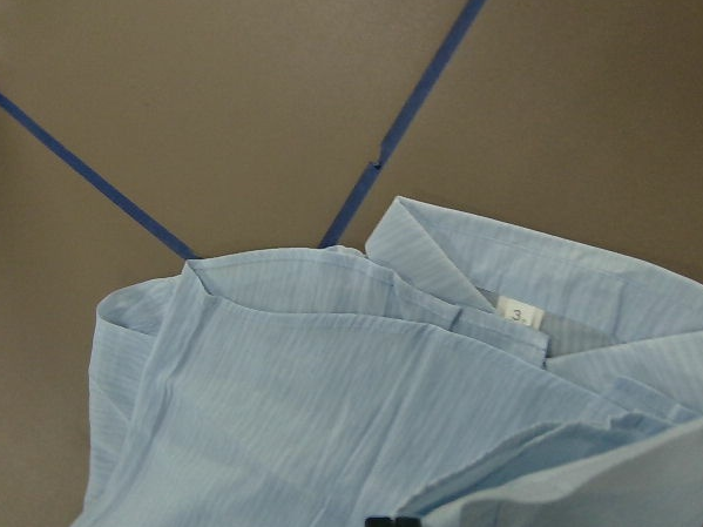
**Question:** From this vantage point, how far off is the spot at pixel [7, 9] (metres)?
**Answer:** 0.474 m

**Question:** Which one is closer up, the spot at pixel [281, 259] or the spot at pixel [641, 81]?
**Answer:** the spot at pixel [641, 81]

**Question:** Is the spot at pixel [399, 363] less than 0.8 m away from where the picture was taken?
**Answer:** yes

**Question:** how far away is the spot at pixel [261, 28] from the spot at pixel [59, 310]
Measure in metres.
**Answer:** 0.275 m

**Question:** From where this photo was taken, how far away is the spot at pixel [261, 28] (metres)?
**Answer:** 0.377 m

**Question:** What's the depth of the spot at pixel [593, 214] in this frame (metres)?
**Answer:** 0.299 m

